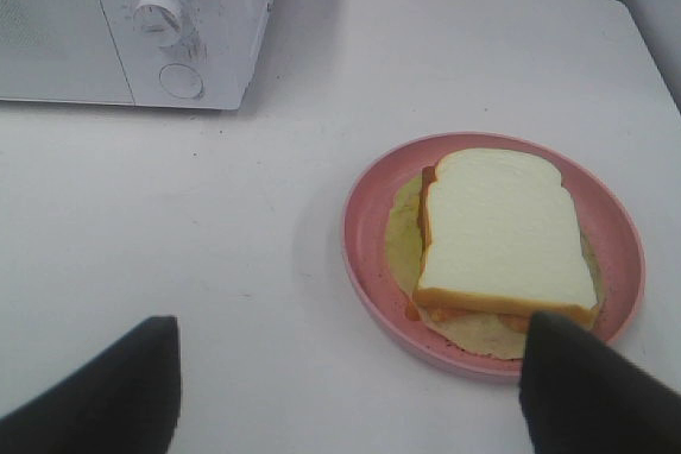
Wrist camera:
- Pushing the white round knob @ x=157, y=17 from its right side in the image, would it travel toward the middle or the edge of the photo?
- The edge
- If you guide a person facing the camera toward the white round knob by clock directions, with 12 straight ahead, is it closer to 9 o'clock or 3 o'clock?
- 3 o'clock
